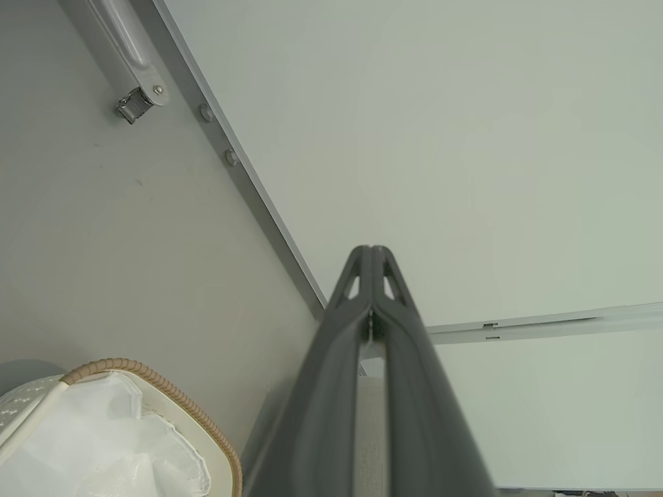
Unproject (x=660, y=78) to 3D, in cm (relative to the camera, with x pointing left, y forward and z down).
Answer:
(-44.7, 39.9, -23.2)

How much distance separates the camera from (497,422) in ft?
3.384

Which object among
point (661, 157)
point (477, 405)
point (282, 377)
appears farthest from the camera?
point (477, 405)

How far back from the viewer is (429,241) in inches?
27.02

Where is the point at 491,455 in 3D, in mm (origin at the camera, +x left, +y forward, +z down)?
(-556, 1138, 723)

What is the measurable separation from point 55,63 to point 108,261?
0.895ft

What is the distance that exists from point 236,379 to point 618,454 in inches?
48.09

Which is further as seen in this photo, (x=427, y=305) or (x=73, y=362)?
(x=427, y=305)

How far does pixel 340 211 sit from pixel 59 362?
48.7 cm

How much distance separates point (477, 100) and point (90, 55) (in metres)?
0.579

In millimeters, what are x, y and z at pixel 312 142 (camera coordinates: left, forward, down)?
(34, 616, -194)

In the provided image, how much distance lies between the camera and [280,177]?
68.2 cm

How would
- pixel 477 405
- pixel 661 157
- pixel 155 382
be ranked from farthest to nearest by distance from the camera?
pixel 477 405 → pixel 661 157 → pixel 155 382

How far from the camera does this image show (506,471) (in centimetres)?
120.9

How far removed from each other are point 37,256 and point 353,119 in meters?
0.472

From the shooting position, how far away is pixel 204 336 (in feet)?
1.981

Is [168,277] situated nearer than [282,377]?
Yes

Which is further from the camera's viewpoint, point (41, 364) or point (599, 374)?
point (599, 374)

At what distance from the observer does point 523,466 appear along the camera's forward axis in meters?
1.162

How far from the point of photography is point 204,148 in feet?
2.223

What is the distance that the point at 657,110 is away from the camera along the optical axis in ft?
1.392

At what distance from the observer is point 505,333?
0.798 meters

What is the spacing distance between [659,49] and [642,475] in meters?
1.389
